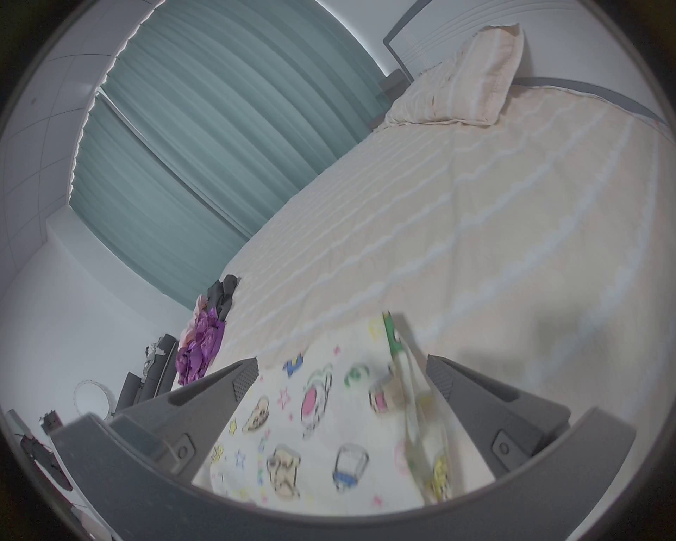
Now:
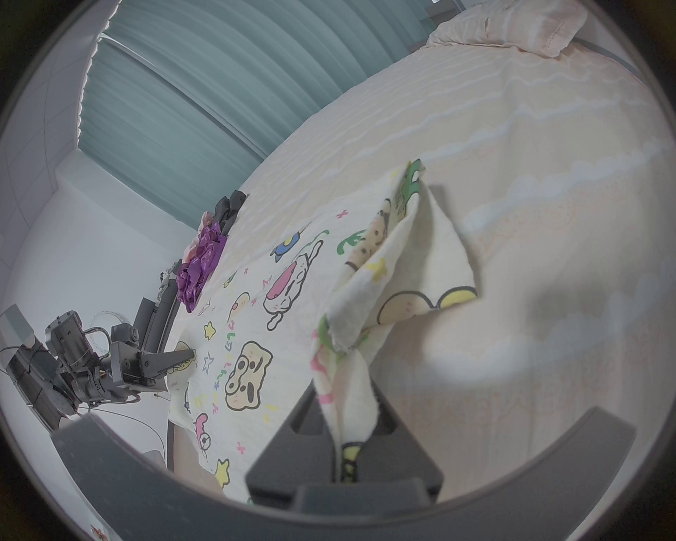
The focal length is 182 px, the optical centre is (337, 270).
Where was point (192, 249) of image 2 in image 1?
[189, 333]
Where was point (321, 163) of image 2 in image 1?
[313, 264]
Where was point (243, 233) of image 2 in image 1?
[245, 322]
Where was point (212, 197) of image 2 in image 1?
[196, 272]
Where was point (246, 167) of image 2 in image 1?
[230, 244]
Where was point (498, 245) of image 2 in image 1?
[448, 344]
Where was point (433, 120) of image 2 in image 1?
[400, 232]
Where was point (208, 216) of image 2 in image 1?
[203, 299]
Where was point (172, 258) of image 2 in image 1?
[157, 332]
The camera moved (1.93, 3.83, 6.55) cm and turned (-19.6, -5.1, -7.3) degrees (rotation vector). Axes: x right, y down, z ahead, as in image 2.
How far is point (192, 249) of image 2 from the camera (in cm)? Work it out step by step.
Match in image 1: (189, 333)
Lens distortion: too large to triangulate
Depth by eye ≈ 55.7 cm
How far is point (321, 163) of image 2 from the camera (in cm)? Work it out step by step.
Match in image 1: (313, 264)
Lens distortion: too large to triangulate
Depth by eye ≈ 27.4 cm
